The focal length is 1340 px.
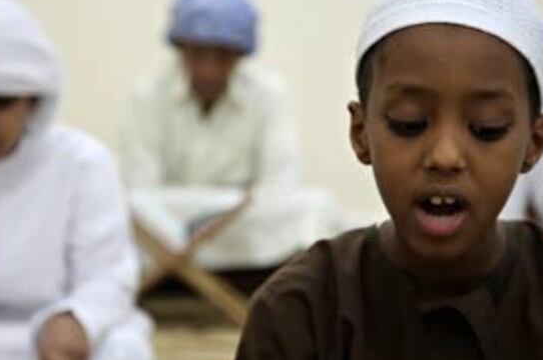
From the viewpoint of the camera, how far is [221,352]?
12.4 ft

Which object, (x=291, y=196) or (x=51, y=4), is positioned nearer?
(x=291, y=196)

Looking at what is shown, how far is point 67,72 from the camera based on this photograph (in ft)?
18.7

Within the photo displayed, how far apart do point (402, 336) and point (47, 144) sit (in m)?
1.50

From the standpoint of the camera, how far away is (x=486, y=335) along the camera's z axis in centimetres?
144

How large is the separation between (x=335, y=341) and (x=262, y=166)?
3.36 meters

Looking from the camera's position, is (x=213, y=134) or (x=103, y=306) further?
(x=213, y=134)

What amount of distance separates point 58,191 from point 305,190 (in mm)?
1950

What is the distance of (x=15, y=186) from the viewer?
2.78 metres

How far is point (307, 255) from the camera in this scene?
1.53 meters

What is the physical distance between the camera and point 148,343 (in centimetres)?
303

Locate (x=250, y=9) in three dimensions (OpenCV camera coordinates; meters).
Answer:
(-0.07, -0.61, 4.76)

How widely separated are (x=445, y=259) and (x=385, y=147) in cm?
14

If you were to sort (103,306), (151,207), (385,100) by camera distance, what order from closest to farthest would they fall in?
(385,100)
(103,306)
(151,207)

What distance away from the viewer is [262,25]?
18.9 feet

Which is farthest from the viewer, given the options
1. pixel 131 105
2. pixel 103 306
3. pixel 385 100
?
pixel 131 105

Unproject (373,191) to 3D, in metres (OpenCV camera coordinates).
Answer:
(0.43, 0.05, 5.66)

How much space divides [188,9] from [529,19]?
3.37 m

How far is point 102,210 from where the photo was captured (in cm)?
281

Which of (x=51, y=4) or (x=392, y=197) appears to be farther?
(x=51, y=4)

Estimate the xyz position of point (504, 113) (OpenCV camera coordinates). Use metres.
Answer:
(0.24, -0.07, 1.37)

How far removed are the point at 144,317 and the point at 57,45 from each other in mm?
2780

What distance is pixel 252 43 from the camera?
4759 mm
